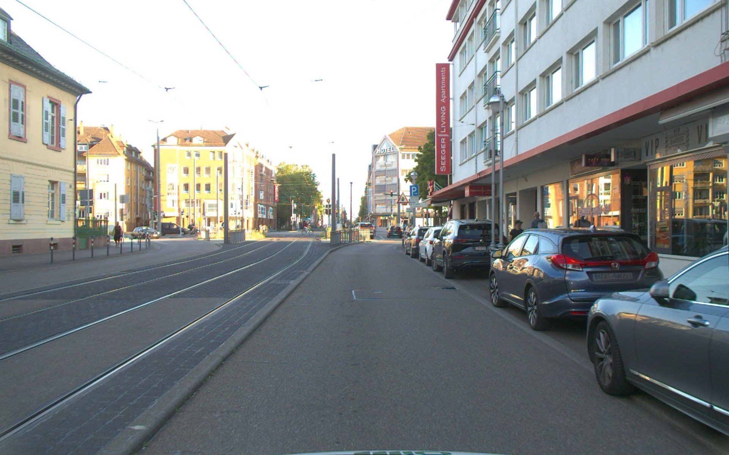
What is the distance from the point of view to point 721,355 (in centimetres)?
406

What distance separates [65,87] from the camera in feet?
110

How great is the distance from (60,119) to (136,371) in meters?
31.7

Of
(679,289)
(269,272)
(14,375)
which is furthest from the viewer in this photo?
(269,272)

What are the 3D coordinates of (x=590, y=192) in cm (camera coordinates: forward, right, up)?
(1812, 651, 87)

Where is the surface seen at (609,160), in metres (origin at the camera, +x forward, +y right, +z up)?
(15.97, 6.23, 1.58)

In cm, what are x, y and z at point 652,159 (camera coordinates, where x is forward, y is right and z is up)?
(1411, 649, 140)

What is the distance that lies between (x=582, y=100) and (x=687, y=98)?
8826 mm

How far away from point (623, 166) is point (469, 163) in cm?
2177

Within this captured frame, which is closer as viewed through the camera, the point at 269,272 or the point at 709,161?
the point at 709,161

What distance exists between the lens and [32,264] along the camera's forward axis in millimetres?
25335

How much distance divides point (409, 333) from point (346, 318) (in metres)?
1.53

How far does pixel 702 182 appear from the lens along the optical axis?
1257 cm

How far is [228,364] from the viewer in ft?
21.9

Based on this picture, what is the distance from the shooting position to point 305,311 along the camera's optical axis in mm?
10943

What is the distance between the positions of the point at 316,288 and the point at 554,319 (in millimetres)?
7404

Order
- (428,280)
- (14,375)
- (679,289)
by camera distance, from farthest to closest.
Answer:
(428,280)
(14,375)
(679,289)

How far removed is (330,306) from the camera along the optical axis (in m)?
11.6

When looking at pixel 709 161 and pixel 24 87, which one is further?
pixel 24 87

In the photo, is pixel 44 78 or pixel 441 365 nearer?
pixel 441 365

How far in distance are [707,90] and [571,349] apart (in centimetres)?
473

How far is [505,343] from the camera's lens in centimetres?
801

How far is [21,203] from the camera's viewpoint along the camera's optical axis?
29.2 metres
